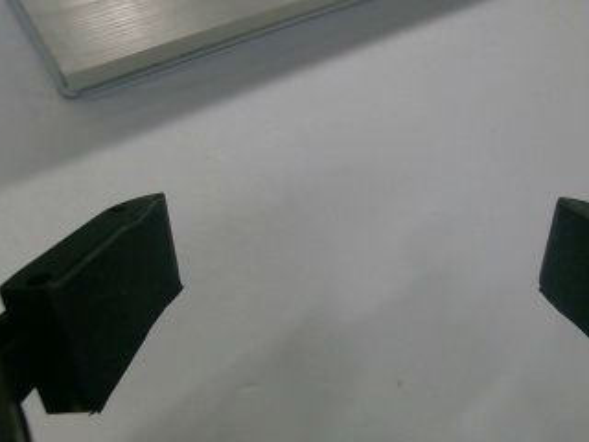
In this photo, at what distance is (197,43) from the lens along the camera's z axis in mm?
233

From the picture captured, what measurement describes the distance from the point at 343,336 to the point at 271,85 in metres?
0.146

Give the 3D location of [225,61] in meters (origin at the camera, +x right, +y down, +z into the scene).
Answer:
(-0.040, -0.093, 0.237)

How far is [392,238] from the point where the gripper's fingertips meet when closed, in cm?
5.4

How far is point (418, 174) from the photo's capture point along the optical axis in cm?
18.0

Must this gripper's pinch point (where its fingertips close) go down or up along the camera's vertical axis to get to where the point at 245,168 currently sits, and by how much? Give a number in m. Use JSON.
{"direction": "up", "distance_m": 0.026}

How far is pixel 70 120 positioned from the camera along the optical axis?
21.1 cm

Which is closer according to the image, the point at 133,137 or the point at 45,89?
the point at 133,137

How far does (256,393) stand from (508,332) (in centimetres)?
8.9

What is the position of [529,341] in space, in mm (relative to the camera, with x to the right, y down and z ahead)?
(82, 42, 132)

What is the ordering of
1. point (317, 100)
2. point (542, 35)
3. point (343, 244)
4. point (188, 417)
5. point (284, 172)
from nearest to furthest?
1. point (188, 417)
2. point (343, 244)
3. point (284, 172)
4. point (317, 100)
5. point (542, 35)

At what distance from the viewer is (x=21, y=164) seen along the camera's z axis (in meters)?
0.195

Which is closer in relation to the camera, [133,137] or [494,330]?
[494,330]

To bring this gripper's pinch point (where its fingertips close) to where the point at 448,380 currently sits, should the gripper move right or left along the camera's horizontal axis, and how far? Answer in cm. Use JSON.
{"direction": "right", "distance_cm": 3.0}

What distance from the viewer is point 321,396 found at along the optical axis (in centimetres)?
12.6

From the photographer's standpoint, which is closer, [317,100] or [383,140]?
[383,140]

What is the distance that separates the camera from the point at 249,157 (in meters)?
0.191

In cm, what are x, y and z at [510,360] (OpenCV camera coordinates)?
(7.3, 4.7, 12.9)

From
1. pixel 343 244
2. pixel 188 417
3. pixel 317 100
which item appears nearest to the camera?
pixel 188 417

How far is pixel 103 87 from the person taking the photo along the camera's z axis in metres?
0.223

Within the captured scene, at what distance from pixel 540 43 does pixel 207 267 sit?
24.5 centimetres

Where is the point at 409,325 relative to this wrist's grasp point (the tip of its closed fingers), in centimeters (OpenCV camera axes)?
(2.0, 3.5, 2.8)

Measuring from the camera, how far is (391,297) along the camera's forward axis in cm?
14.5

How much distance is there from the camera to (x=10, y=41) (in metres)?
0.255

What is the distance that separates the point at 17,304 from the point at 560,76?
10.60 inches

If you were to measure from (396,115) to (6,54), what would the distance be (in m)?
0.228

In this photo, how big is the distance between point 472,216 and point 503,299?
0.126 ft
